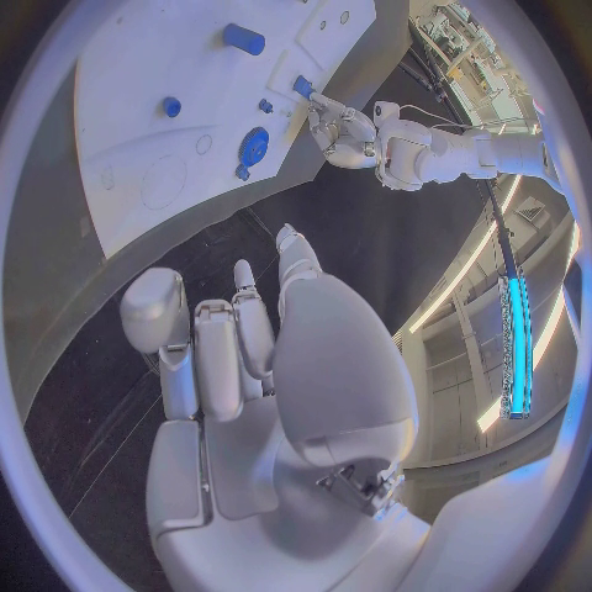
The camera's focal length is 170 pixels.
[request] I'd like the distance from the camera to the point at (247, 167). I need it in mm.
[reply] Approx. 255 mm
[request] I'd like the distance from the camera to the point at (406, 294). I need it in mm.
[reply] Approx. 1011 mm
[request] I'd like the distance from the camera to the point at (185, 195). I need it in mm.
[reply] Approx. 198 mm
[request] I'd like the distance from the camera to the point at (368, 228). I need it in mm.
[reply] Approx. 918 mm
